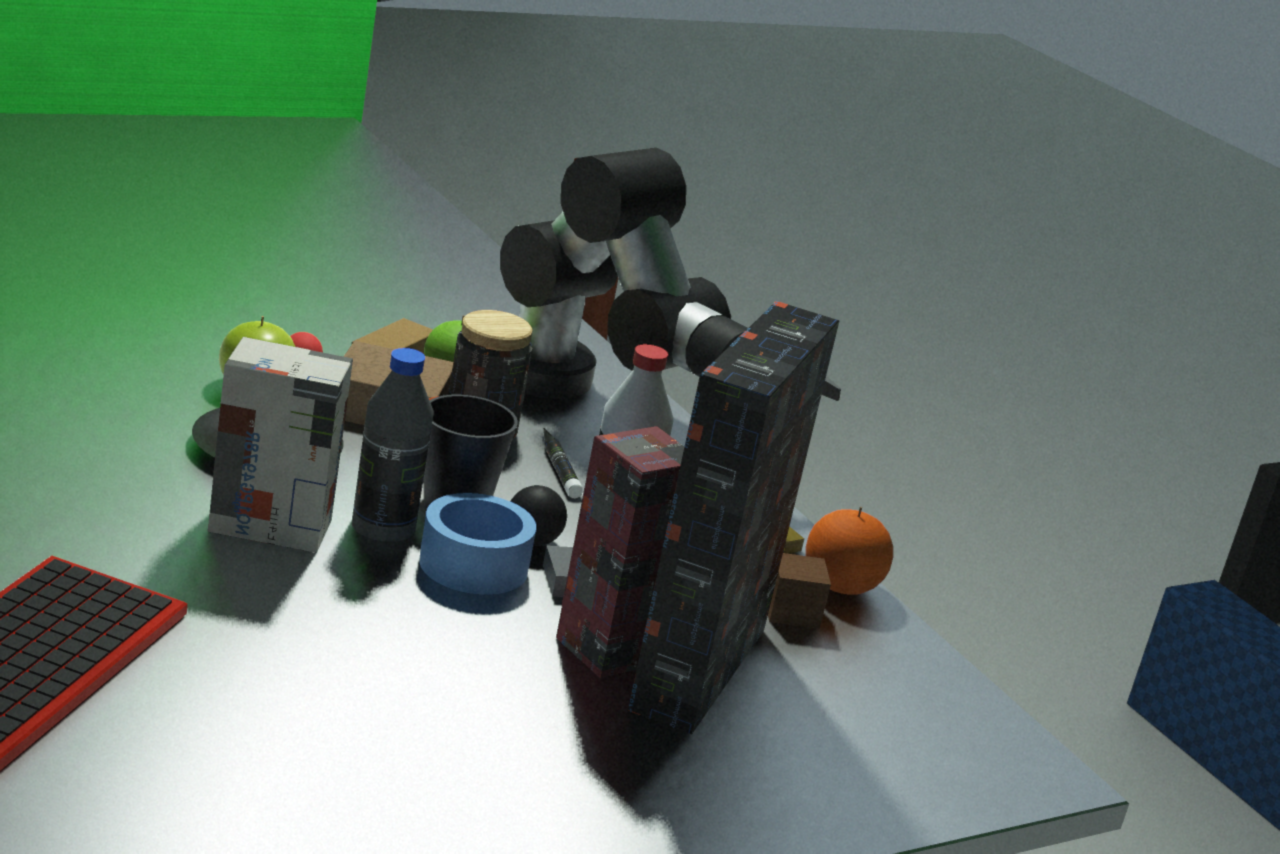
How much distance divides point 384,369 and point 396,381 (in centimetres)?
27.7

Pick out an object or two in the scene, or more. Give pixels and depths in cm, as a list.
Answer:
- jar [493, 359]: 197.8 cm

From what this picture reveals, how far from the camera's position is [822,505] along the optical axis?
12.552 ft

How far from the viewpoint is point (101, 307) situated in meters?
2.160

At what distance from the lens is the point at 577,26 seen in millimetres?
6846

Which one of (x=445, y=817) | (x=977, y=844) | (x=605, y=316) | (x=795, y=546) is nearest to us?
(x=445, y=817)

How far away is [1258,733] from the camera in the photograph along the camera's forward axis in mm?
3106

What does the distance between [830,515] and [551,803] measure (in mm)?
487

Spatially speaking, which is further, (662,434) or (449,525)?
(449,525)

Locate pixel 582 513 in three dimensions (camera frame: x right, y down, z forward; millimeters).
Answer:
(-48, 72, 1660)

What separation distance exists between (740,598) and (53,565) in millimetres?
569

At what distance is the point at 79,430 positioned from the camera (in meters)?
1.897

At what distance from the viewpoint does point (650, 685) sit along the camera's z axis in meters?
1.616

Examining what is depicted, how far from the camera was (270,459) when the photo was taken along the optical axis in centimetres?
173.5

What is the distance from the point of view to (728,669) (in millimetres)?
1682

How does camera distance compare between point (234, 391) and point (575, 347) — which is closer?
point (234, 391)

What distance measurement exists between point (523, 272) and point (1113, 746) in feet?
5.181

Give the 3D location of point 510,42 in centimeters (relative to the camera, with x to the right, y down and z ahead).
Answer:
(-42.4, -126.0, 649.3)
